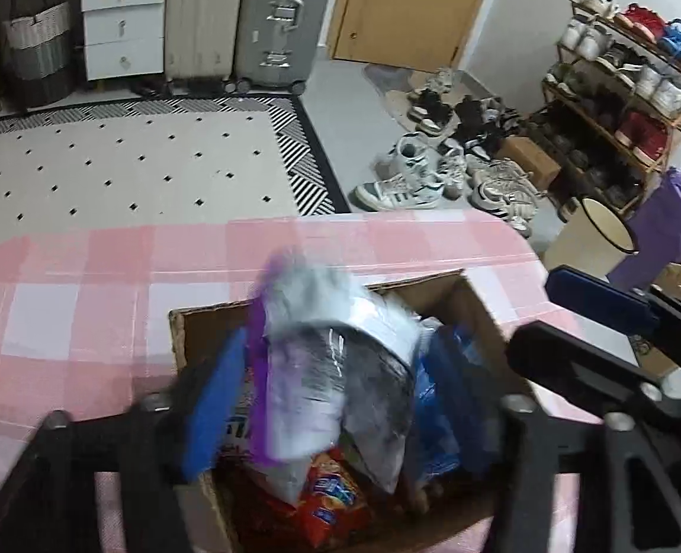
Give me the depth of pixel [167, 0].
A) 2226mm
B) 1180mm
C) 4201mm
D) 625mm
B
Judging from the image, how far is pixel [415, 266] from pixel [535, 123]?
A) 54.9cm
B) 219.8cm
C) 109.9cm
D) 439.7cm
B
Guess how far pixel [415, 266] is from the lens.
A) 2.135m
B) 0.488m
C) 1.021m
B
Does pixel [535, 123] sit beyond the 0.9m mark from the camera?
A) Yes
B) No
A
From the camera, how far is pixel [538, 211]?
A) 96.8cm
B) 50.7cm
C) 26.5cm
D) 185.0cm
D
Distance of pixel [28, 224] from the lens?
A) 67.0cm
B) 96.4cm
B
